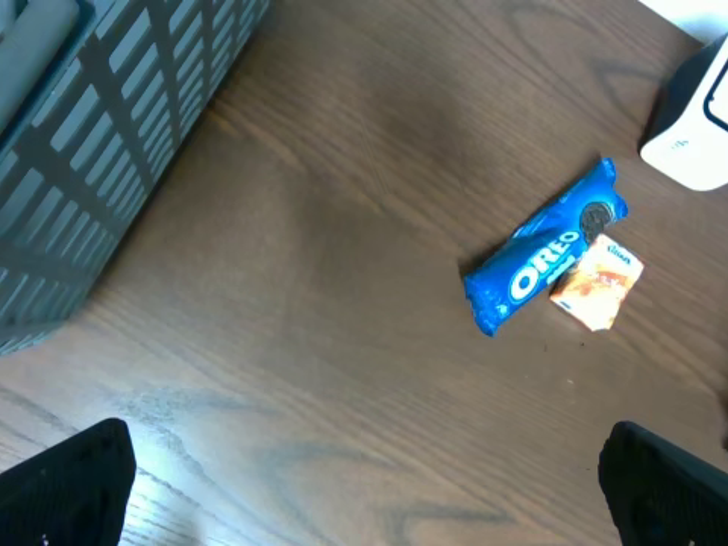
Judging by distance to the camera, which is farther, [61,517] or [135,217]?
[135,217]

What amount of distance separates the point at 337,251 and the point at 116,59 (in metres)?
0.24

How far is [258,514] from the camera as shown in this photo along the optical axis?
14.39 inches

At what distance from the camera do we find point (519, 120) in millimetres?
462

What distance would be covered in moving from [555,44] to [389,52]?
175mm

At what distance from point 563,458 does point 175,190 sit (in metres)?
0.40

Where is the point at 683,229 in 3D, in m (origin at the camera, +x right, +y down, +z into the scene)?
(0.322, -0.044, 0.493)

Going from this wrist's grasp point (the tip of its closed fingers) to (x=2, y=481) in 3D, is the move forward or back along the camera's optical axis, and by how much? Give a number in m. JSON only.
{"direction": "back", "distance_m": 0.025}

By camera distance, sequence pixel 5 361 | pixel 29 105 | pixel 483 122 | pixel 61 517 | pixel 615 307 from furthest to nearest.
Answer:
pixel 483 122 → pixel 615 307 → pixel 5 361 → pixel 29 105 → pixel 61 517

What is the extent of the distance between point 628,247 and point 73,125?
1.538 feet

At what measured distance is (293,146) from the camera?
1.339 ft

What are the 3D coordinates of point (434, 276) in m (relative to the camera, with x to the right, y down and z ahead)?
(0.060, 0.003, 0.423)

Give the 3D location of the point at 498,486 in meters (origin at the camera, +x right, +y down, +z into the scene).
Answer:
(0.113, 0.180, 0.412)

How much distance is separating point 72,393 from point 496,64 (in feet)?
1.48

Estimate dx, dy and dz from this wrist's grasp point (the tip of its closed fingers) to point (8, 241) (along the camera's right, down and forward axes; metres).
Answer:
(-0.132, -0.046, 0.087)

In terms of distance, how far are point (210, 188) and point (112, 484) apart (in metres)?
0.32

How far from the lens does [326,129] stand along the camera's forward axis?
0.42 metres

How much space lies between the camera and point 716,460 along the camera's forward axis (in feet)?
1.53

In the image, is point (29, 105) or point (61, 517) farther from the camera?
point (29, 105)

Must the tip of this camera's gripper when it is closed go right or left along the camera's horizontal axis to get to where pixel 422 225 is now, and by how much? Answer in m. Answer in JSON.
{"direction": "right", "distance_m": 0.051}

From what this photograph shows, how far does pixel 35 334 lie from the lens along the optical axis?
289 millimetres

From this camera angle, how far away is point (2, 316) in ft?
0.72

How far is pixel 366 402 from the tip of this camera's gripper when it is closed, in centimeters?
30.9

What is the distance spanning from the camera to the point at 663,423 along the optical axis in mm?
459

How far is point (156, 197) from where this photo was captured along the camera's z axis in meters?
0.38

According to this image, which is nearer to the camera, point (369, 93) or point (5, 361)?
point (5, 361)

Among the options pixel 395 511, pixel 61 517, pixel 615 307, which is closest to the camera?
pixel 61 517
